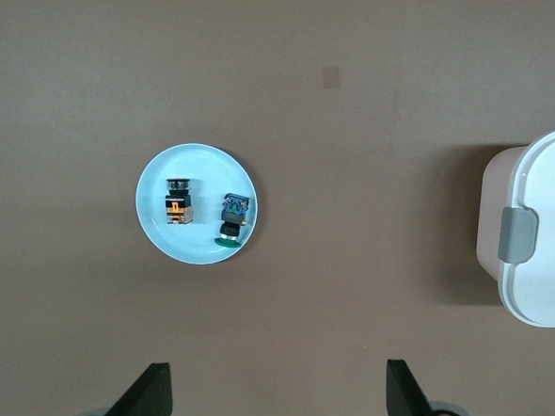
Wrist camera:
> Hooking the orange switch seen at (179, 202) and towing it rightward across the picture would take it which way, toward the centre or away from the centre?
Toward the centre.
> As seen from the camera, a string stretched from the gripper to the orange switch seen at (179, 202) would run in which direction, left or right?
Left.
